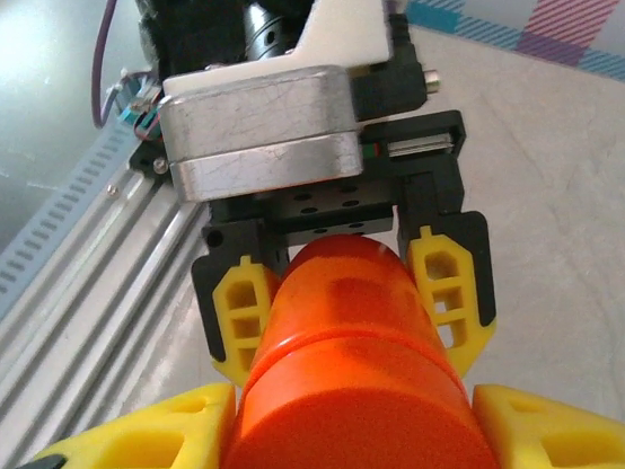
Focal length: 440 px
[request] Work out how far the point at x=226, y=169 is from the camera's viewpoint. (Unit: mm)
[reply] about 93 mm
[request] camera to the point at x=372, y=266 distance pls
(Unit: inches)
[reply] about 4.8 in
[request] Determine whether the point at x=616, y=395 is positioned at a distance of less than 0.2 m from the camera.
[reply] no
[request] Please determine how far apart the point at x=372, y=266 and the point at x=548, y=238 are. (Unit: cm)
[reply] about 35.8 cm
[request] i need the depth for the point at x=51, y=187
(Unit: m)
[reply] about 0.421 m
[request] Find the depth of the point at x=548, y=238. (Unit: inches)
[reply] about 16.3 in
